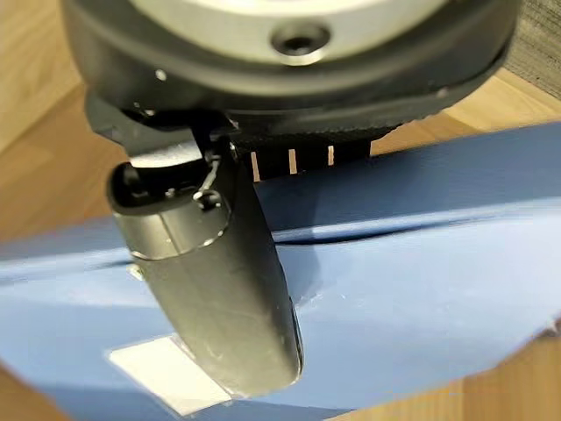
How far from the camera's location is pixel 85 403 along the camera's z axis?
16.4cm

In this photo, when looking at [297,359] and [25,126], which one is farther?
[25,126]

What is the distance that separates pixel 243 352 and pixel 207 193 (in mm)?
46

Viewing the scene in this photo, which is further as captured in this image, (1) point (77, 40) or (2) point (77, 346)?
(2) point (77, 346)

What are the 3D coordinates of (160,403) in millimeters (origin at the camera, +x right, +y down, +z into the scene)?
(-77, 120, 171)

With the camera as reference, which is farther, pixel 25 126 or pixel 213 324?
pixel 25 126

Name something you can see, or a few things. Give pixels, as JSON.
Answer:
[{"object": "blue folder", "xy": [421, 290]}]

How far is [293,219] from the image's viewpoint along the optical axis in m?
0.090

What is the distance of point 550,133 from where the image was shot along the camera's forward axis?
0.304ft

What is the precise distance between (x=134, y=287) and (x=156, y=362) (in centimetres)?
6.7

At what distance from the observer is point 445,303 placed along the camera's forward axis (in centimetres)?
11.9

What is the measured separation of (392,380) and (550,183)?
15.3 cm

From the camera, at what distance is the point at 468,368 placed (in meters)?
0.172

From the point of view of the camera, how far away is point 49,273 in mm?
100

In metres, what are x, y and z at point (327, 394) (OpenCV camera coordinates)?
(0.032, 0.121, 0.182)

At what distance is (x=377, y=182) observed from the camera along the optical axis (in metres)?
0.094

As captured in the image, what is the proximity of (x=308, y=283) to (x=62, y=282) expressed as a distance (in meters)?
0.096

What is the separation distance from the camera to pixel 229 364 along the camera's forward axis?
7.5 cm
